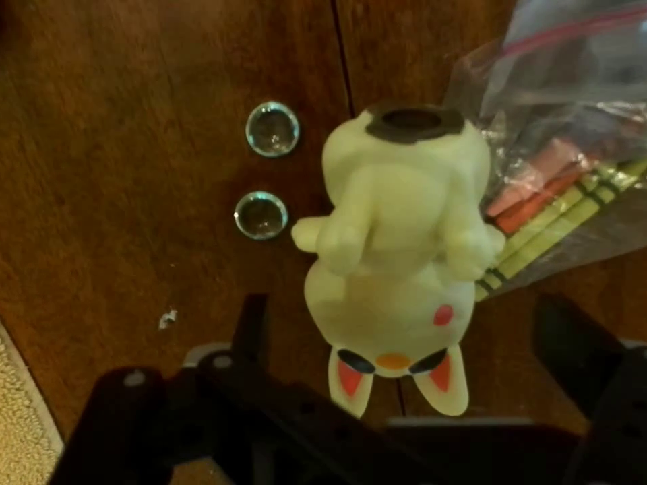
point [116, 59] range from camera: 16.6 centimeters
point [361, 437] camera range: 8.4 centimeters
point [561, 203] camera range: 18.8 centimeters
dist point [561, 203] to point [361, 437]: 14.1 centimeters
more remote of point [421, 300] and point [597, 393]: point [421, 300]
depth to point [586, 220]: 19.0 centimeters
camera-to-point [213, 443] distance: 11.6 centimeters
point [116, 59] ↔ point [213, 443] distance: 12.8 centimeters
